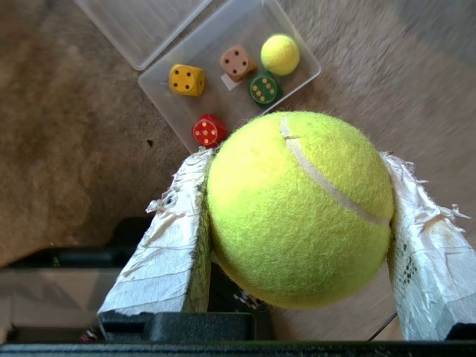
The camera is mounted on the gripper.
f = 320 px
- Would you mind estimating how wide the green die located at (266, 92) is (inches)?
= 1.9
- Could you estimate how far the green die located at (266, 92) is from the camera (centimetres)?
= 55.6
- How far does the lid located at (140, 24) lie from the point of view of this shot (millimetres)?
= 604
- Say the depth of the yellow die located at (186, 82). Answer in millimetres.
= 565
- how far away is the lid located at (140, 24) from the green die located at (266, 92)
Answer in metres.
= 0.285
